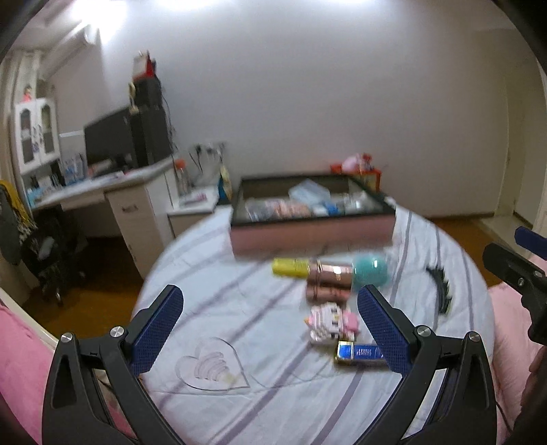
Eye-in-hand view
How far away does the teal ball-shaped case at (370, 270) sit from the point where this was shot?
[A] 12.6cm
[B] 24.1cm
[C] 46.1cm

[B] 24.1cm

Which of the round table at (239, 403) or the yellow tube at (291, 267) is the shorter distance from the camera?
[A] the yellow tube
[B] the round table

[B] the round table

Please report the distance between the lens and the spot at (252, 330).
[A] 9.7cm
[B] 20.4cm

[B] 20.4cm

The spot at (358, 96) and the spot at (195, 274): which is further from the camera?
[A] the spot at (358, 96)
[B] the spot at (195, 274)

[A] the spot at (358, 96)

Work out how much farther the spot at (335, 101) lies from the camera than the spot at (282, 218) does.
[A] 93.2cm
[B] 48.6cm

[A] 93.2cm

Work out how far the spot at (202, 189) is from the camera's viewpoint.
[A] 308.5cm
[B] 147.3cm
[C] 33.6cm
[D] 70.3cm

[B] 147.3cm

The round table at (239, 403) is how far from the spot at (252, 330)?
[A] 25.7cm
[B] 12.2cm
[C] 17.7cm
[D] 8.4cm

[D] 8.4cm

Estimate, in the real 3D scene, the distance from the yellow tube at (291, 267) to the teal ball-shaped case at (370, 270).
[A] 10.7cm
[B] 29.8cm
[C] 21.2cm
[D] 15.0cm

[A] 10.7cm

